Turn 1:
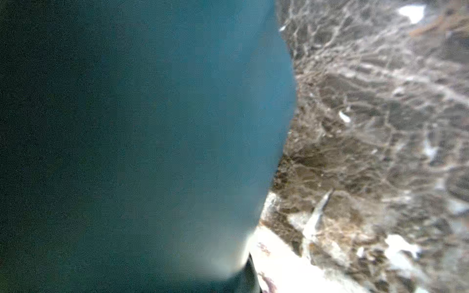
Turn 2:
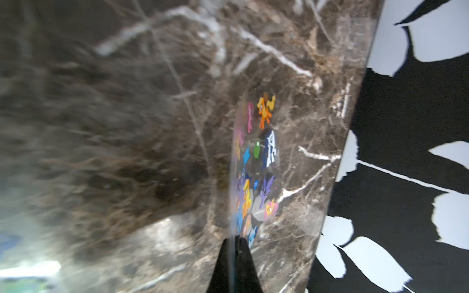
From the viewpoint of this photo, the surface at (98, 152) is 67 mm away.
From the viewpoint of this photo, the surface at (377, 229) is 298 mm away.
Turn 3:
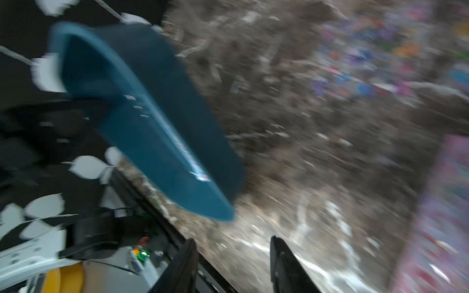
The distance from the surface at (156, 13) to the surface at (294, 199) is 711 mm.
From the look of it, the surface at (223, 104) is 350 mm from the camera.
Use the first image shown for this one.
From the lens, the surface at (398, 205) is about 71 mm away.
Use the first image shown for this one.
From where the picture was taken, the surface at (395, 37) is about 65 mm away.
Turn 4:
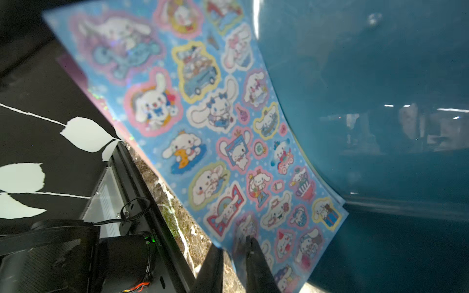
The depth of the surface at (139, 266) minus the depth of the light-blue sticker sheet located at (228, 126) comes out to 122 mm.
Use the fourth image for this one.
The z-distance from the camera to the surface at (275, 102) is 117 mm.
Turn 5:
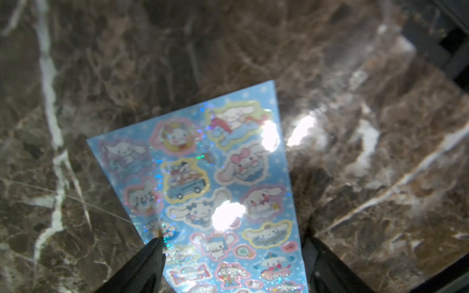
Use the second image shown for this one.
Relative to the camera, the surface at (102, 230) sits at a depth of 75 mm.
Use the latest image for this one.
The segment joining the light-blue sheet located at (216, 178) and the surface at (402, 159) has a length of 85 mm.
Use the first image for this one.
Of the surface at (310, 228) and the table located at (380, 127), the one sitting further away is the surface at (310, 228).
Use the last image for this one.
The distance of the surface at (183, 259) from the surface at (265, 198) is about 64 mm.
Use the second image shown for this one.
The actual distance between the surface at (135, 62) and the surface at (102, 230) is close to 71 mm.
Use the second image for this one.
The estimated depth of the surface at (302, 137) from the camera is 162 mm.
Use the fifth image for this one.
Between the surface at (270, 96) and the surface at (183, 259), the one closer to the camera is the surface at (270, 96).
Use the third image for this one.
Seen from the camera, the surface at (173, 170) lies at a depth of 303 mm.
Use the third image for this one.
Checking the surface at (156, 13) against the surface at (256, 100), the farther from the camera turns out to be the surface at (156, 13).
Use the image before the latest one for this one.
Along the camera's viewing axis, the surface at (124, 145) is 417 mm out.
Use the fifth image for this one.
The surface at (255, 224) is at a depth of 89 mm.
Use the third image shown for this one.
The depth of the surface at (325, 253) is 205 mm.
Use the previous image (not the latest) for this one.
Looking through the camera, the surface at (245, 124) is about 103 mm away.
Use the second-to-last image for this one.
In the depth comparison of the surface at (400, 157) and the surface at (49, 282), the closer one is the surface at (400, 157).
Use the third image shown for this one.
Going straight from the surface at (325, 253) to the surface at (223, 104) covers 290 mm.
